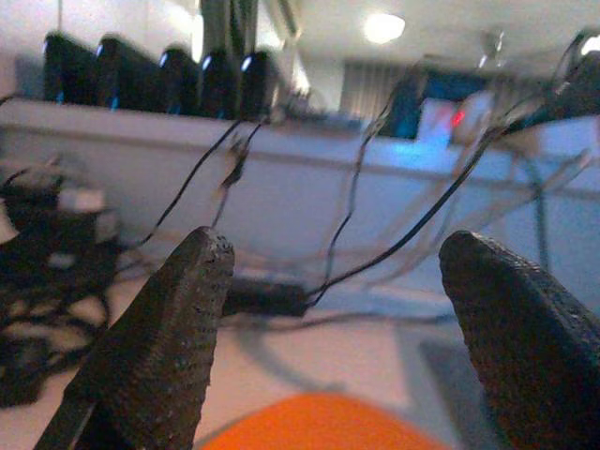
The spot at pixel [58, 36] appears at a camera distance of 0.564 m.
The spot at pixel [45, 72] appears at a camera distance of 0.571 m.
The spot at pixel [74, 392] appears at a camera distance of 0.056 m.
